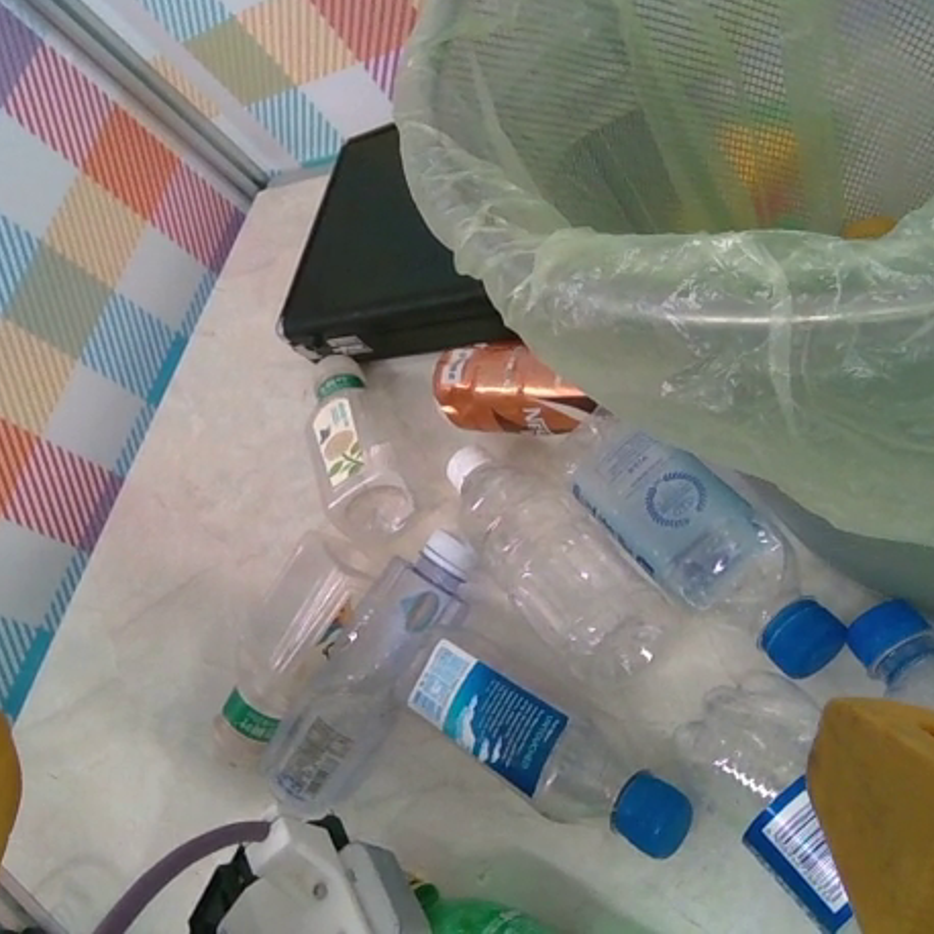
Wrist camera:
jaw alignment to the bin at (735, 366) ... 5.6 cm right, 2.5 cm up
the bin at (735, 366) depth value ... 13.7 cm
